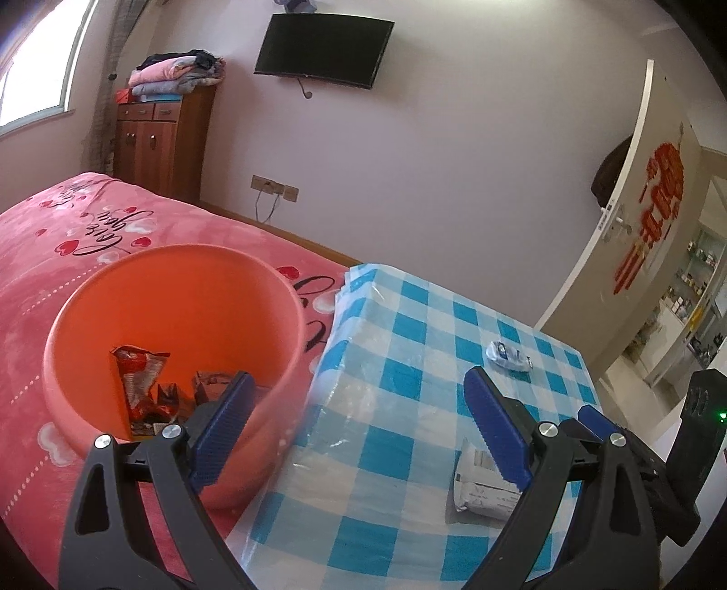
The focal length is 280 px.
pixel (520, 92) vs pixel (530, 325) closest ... pixel (520, 92)
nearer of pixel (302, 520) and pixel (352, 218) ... pixel (302, 520)
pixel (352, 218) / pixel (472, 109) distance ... 92.1 centimeters
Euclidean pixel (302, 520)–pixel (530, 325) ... 182.6 centimeters
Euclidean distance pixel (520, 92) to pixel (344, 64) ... 90.6 centimeters
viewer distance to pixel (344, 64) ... 104.7 centimeters
